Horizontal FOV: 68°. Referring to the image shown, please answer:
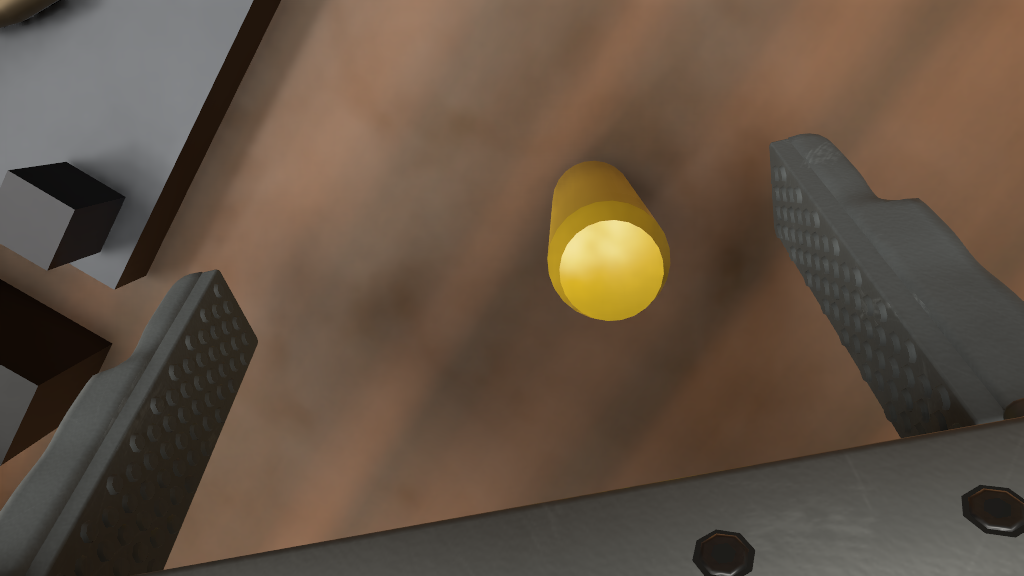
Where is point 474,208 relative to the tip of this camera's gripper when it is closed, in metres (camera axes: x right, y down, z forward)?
(-0.006, -0.012, 0.040)

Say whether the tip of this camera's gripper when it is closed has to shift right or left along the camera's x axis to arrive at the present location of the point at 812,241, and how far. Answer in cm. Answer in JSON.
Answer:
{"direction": "right", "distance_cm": 5.3}

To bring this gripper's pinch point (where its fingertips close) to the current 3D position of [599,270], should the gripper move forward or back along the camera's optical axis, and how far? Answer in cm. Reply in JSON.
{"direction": "back", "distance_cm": 3.8}

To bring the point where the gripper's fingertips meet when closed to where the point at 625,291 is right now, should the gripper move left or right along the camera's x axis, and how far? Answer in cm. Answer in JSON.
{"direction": "right", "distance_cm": 2.1}

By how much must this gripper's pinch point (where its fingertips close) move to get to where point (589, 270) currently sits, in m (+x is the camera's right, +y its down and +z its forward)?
(0.016, 0.005, -0.037)

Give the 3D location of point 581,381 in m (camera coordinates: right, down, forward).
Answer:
(0.019, 0.025, 0.204)

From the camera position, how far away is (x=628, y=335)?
0.657 ft

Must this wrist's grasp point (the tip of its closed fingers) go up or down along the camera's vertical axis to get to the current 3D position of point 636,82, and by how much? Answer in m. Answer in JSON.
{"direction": "up", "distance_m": 0.042}

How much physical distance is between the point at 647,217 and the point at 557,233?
0.014m

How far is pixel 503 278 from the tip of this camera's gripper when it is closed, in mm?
44

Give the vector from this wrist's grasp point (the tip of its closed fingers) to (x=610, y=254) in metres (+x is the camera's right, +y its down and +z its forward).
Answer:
(0.019, 0.003, -0.038)

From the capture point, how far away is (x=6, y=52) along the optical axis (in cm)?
17.7

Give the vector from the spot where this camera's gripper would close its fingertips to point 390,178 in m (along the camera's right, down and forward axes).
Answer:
(-0.027, -0.020, 0.039)

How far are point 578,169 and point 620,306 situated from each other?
0.066 meters

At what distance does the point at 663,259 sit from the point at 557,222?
0.068 ft

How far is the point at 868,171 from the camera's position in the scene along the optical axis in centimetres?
18.6

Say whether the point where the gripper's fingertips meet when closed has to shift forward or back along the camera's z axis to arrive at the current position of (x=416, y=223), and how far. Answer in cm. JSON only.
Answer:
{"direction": "forward", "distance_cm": 4.2}

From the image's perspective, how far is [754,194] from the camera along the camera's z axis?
0.619 feet

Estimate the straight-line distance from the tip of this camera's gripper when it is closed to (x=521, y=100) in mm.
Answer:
50

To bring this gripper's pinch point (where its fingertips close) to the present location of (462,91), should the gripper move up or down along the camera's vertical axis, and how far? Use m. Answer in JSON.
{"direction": "up", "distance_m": 0.040}
